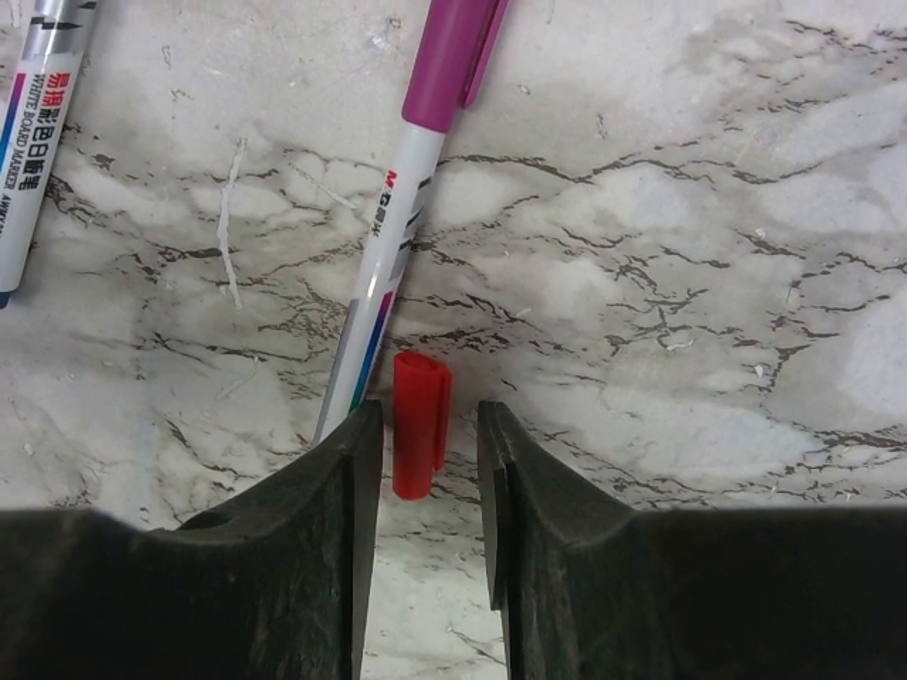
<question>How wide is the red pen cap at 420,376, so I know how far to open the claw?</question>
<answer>I'd put it at 0.5 inches.</answer>
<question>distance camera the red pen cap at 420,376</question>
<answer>Looks like 5.5 inches.</answer>
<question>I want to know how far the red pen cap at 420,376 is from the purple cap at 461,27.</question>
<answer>Estimated: 3.0 inches.</answer>
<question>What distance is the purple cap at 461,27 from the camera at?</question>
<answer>Somewhere near 4.2 inches.</answer>
